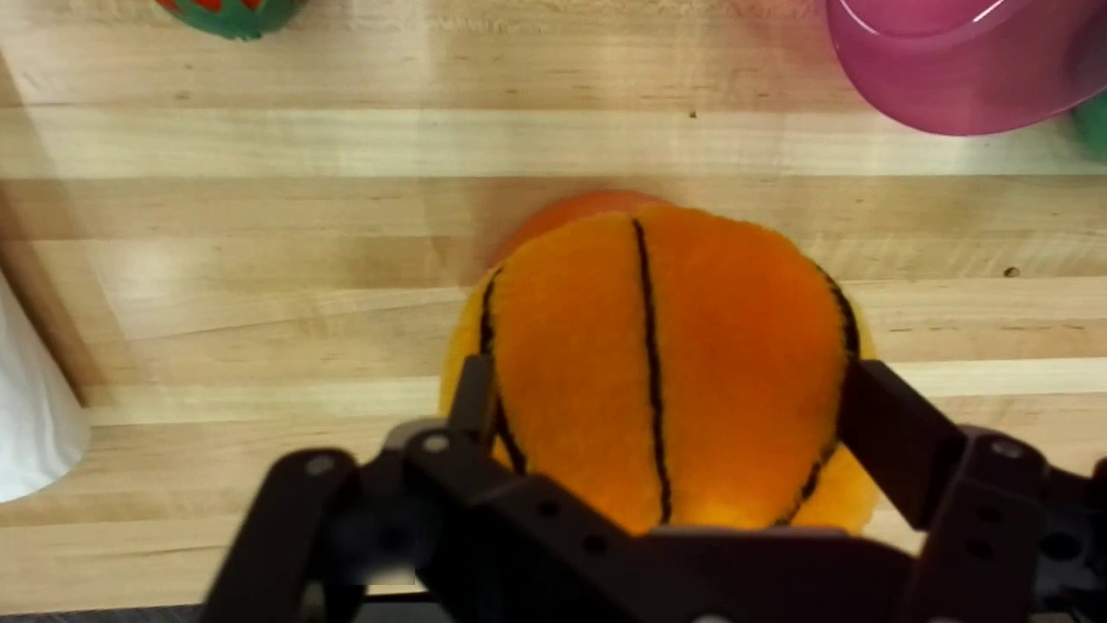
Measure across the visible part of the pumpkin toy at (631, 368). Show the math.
Physical size ≈ 10.4 cm
Opposite edges: (444, 368), (844, 368)
Apparent size = 844 - 444 = 400 px
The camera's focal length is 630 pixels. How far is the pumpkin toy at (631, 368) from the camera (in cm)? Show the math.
Distance = focal length × physical size / apparent size = 630 × 10.4 / 400 = 16.4 cm
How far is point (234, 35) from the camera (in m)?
0.18
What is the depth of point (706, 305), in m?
0.16
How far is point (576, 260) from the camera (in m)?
0.17
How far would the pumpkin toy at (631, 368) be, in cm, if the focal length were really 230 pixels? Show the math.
Distance = focal length × physical size / apparent size = 230 × 10.4 / 400 = 6.0 cm
